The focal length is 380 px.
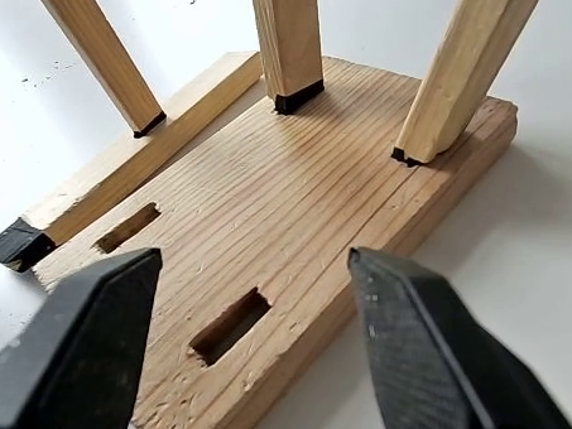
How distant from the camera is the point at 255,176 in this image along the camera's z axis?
0.208 meters

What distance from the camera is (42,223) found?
0.216 meters

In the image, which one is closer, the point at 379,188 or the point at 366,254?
the point at 366,254

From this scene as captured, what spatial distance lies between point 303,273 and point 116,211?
113 mm

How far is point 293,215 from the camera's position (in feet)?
0.609

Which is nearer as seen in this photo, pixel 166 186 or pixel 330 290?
pixel 330 290

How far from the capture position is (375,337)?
0.086 metres

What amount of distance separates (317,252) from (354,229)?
0.066 ft

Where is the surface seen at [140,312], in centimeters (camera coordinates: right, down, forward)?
(-3.4, 2.3, 8.7)

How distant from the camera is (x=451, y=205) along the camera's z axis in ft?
0.645

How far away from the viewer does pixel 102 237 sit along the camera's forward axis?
19.6 centimetres

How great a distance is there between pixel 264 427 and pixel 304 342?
0.121ft

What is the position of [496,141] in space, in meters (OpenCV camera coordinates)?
(0.109, -0.037, 0.206)

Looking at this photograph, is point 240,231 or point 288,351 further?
point 240,231

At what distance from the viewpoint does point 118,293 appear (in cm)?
7.4

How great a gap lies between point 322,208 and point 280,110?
0.086 m

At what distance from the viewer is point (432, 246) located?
0.620 ft

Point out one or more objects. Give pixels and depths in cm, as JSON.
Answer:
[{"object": "short crossbar stub", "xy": [82, 15], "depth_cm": 20.5}]
